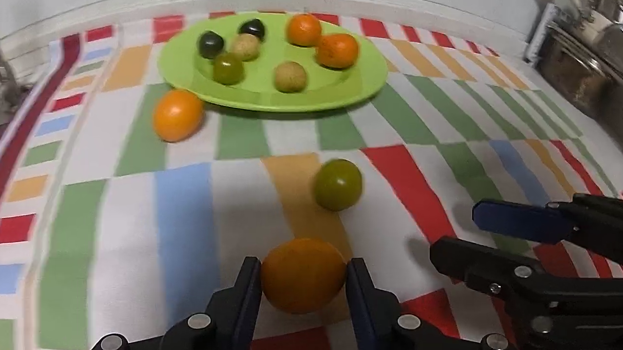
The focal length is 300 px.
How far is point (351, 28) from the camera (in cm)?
36.9
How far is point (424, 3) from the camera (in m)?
0.394
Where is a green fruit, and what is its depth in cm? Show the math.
Location: (337, 184)
Edges: (337, 158), (337, 212)
Size in the image = 212 - 158 = 54 px
Real size ≈ 2.9 cm
Distance = focal length · real size / size in the image = 300 · 2.9 / 54 = 16.1 cm
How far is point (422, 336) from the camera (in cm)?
7.0
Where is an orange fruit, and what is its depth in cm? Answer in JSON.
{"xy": [303, 274], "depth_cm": 10.8}
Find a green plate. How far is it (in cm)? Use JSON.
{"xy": [356, 87], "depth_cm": 23.8}
